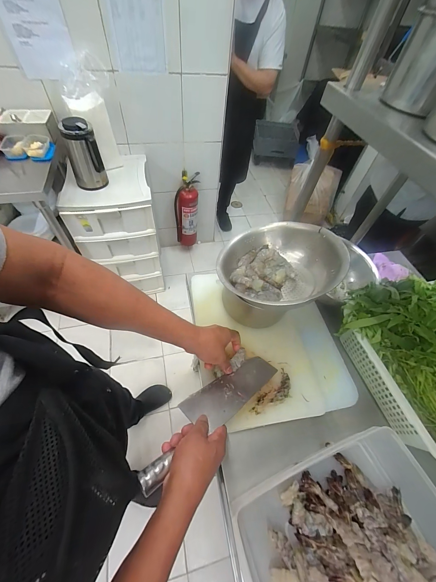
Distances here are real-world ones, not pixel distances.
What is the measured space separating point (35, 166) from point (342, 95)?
3.979 feet

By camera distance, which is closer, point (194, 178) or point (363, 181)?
point (194, 178)

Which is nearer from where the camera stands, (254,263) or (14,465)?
(14,465)

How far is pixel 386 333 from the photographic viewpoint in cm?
51.5

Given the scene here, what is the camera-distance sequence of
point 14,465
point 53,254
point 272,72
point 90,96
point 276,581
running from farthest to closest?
1. point 272,72
2. point 90,96
3. point 276,581
4. point 53,254
5. point 14,465

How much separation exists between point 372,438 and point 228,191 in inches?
66.98

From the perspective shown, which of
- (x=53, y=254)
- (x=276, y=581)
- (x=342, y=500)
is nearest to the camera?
(x=53, y=254)

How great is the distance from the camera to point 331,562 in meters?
0.369

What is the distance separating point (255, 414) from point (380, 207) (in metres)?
0.609

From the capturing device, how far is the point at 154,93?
108.8 centimetres

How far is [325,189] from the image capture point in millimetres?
1891

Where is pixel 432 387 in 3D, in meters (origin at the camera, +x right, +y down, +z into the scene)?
(0.444, 0.199, 0.495)

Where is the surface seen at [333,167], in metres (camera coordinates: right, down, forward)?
(0.925, -0.989, 1.914)

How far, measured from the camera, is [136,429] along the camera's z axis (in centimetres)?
118.3

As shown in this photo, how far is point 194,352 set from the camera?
1.452ft

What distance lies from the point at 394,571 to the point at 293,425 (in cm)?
23.3

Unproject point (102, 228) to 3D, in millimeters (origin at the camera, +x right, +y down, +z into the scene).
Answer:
(-552, -297, 1145)

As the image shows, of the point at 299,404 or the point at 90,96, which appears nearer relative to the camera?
the point at 299,404

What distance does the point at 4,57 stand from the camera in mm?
933

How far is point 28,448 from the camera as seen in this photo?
0.213 m

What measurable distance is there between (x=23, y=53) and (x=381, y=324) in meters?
1.561

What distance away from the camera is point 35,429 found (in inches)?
8.77

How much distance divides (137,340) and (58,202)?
827 millimetres
